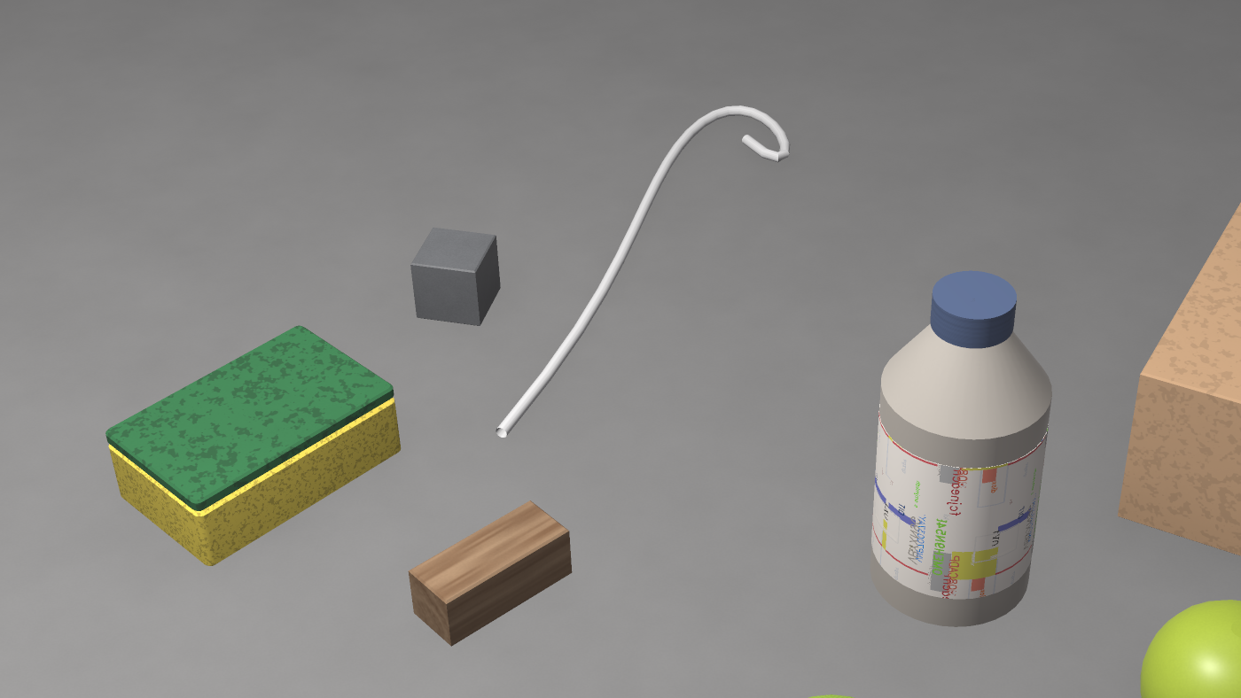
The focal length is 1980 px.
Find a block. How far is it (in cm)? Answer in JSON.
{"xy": [490, 572], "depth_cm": 76.7}
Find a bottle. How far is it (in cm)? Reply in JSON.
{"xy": [959, 460], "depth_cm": 71.9}
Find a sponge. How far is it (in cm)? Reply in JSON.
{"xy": [253, 443], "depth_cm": 81.5}
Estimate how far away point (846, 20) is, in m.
1.17
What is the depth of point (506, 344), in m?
0.93
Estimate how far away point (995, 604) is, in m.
0.77
